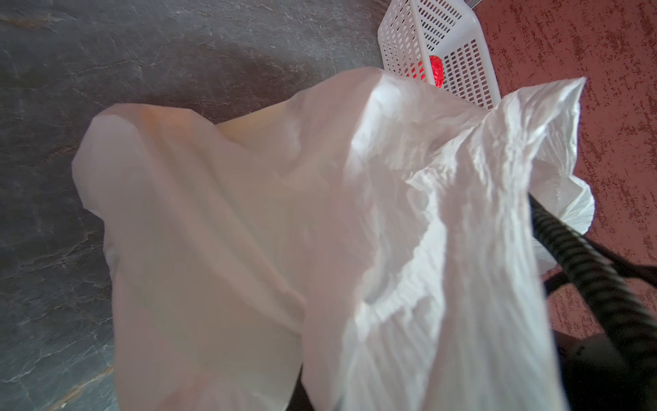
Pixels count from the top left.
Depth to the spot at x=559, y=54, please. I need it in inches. The estimated depth of the spot at x=559, y=54 from the camera is 19.9in.
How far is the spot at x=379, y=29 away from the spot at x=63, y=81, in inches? Measured in 3D, the distance from the spot at x=379, y=29 to the spot at x=63, y=81 is 18.5in.
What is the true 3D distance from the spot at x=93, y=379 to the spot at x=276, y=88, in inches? The 3D distance between the spot at x=93, y=379 and the spot at x=276, y=88 comes to 12.5in.
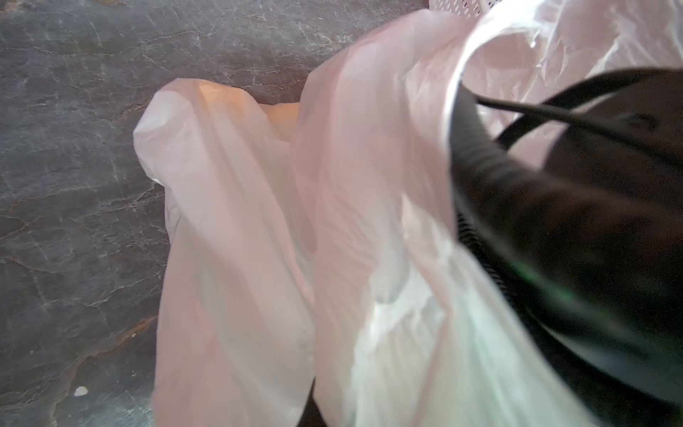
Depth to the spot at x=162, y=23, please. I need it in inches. The estimated depth of the spot at x=162, y=23 from the camera is 9.3in.
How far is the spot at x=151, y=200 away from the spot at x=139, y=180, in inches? Measured in 3D, the distance from the spot at x=151, y=200 to the spot at x=139, y=180 is 0.7in.
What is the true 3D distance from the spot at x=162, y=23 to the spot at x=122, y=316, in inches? The 3D distance between the spot at x=162, y=23 and the spot at x=122, y=316 comes to 10.0in.
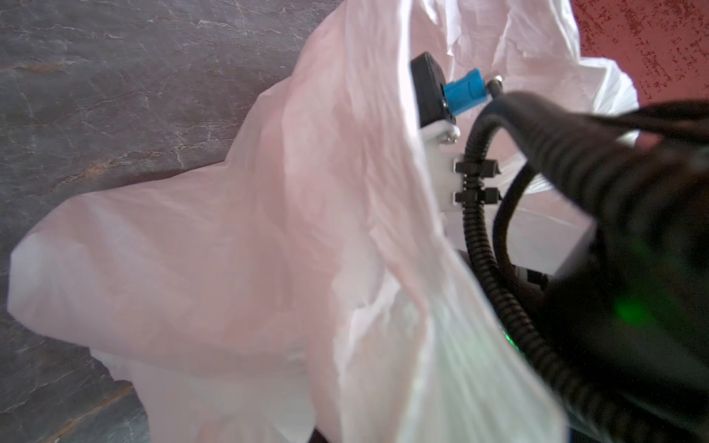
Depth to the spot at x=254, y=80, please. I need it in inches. The estimated depth of the spot at x=254, y=80 from the camera is 12.4in.
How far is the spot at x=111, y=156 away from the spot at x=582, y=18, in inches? Measured in 3D, the distance from the spot at x=111, y=156 to the spot at x=582, y=18 is 31.9in.
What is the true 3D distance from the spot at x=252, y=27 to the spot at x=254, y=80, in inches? The 3D distance between the spot at x=252, y=27 and the spot at x=254, y=80 comes to 3.3in.
